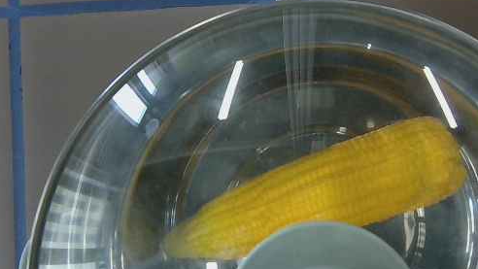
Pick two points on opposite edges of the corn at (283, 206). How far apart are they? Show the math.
Actual size ≈ 17.9 cm
Endpoints: (163, 246), (460, 148)
Apparent size = √((460 − 163)² + (246 − 148)²) = 313 px
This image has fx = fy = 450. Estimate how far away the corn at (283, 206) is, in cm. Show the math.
Distance from the camera = focal length × actual size / apparent size = 450 × 17.9 / 313 = 25.7 cm
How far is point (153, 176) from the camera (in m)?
0.253
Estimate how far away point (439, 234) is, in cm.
27.5
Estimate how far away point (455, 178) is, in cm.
24.1
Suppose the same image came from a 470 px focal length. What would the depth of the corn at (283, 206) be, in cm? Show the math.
Distance from the camera = focal length × actual size / apparent size = 470 × 17.9 / 313 = 26.9 cm
